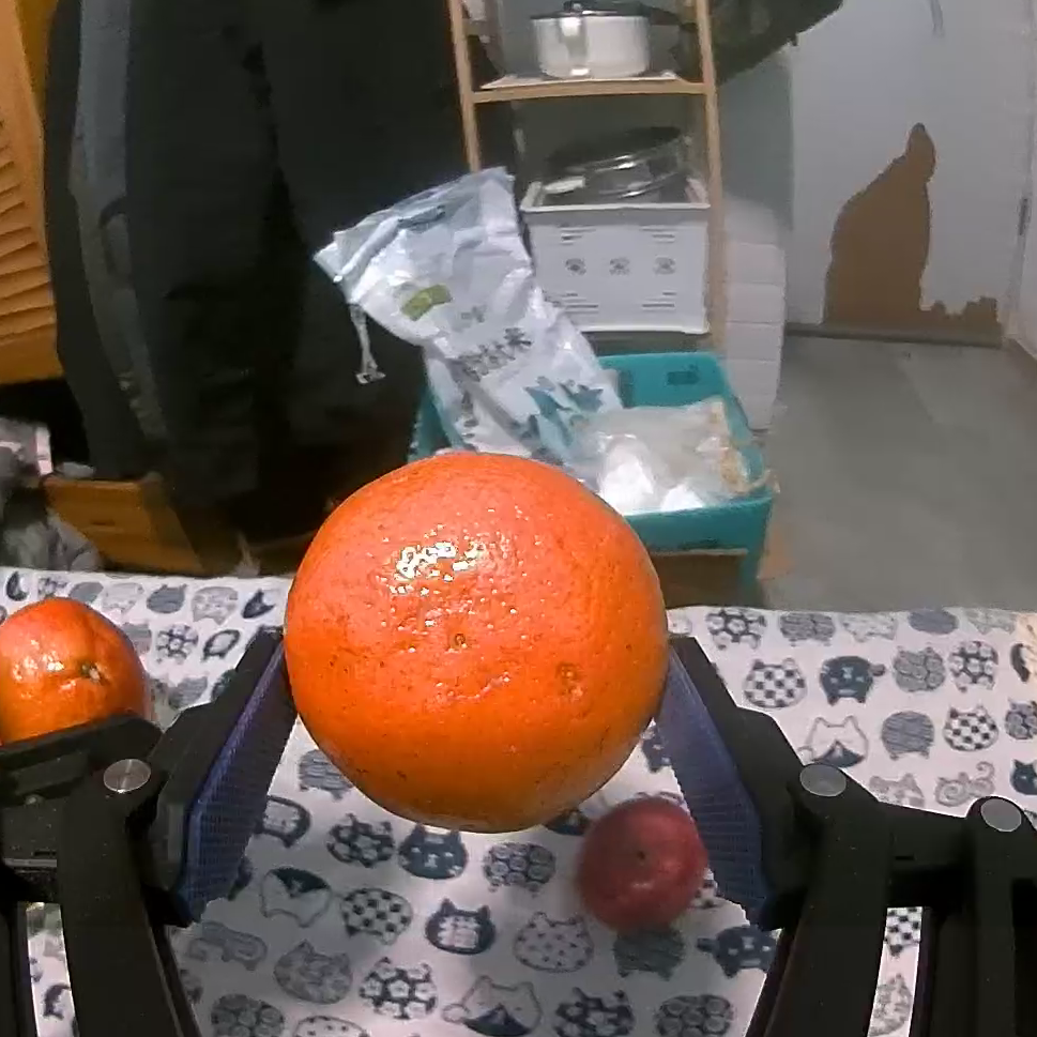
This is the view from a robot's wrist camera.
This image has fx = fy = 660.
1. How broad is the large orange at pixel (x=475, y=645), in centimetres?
6.2 centimetres.
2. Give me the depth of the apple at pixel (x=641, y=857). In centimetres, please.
28.0 centimetres.
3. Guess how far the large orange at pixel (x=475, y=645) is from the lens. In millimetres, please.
90 millimetres.
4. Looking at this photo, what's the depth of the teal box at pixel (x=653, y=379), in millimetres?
762 millimetres.
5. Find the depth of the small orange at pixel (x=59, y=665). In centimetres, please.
12.7 centimetres.
